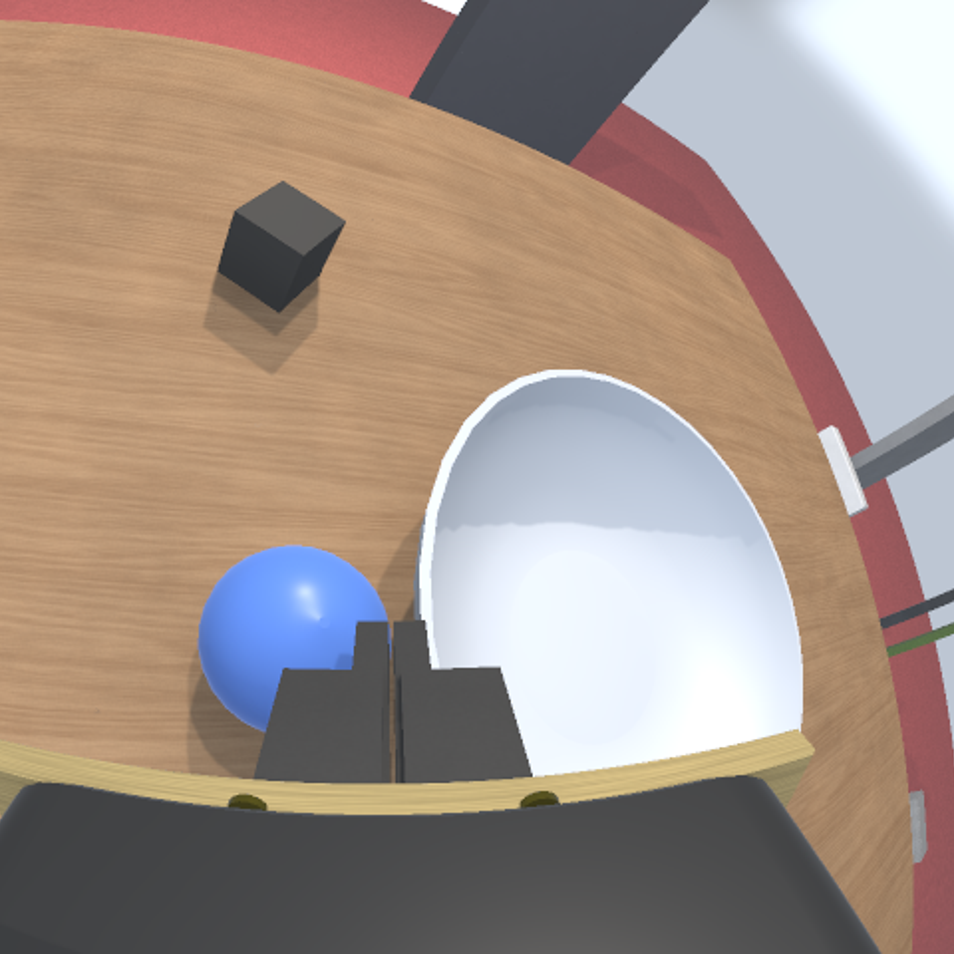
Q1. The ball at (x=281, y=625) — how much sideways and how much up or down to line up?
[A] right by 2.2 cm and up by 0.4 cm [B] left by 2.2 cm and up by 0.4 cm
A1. [B]

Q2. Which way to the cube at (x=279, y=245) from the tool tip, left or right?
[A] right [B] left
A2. [B]

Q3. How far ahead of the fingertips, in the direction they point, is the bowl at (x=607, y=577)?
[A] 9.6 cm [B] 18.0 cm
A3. [A]

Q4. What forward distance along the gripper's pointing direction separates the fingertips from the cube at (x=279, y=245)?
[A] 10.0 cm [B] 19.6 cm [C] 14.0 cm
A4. [A]

